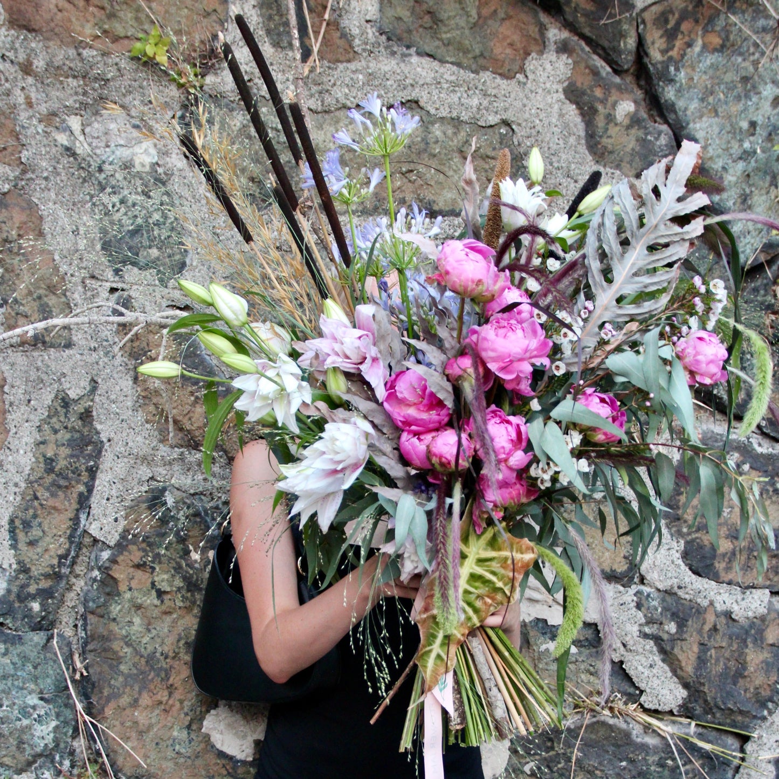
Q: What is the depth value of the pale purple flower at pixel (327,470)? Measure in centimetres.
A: 107.8 centimetres
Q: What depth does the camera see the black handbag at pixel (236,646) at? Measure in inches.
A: 54.5 inches
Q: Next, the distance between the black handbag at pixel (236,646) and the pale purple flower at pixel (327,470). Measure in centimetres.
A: 42.3 centimetres
